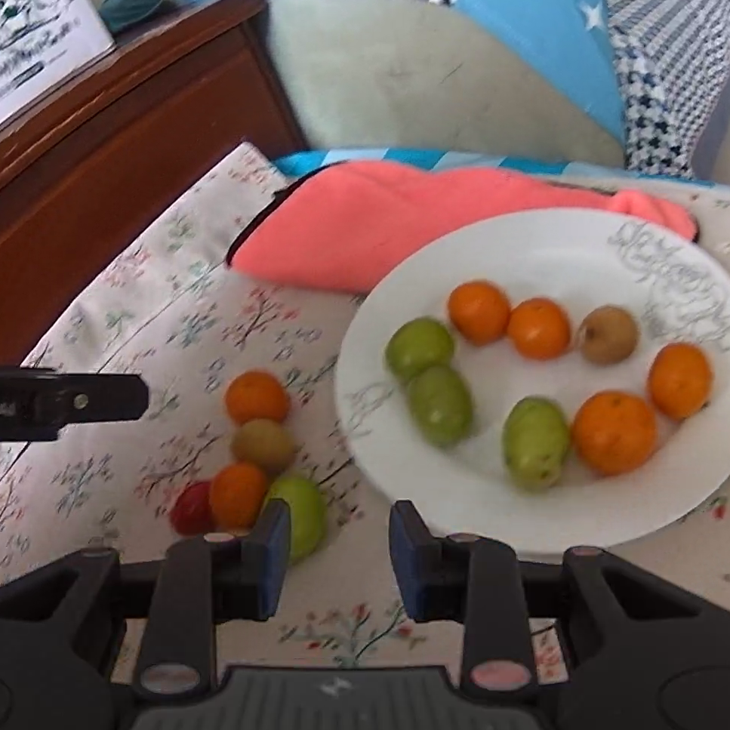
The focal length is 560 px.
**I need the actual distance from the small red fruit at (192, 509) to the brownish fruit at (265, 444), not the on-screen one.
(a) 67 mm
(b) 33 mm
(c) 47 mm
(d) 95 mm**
c

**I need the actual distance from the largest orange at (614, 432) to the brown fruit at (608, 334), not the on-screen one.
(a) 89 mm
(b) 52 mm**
b

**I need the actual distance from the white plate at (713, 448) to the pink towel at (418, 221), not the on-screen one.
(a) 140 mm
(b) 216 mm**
b

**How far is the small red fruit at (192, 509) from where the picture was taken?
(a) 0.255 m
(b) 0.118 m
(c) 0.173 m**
a

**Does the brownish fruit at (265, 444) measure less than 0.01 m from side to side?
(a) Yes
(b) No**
b

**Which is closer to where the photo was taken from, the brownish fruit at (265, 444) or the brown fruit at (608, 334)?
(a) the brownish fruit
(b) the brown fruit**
b

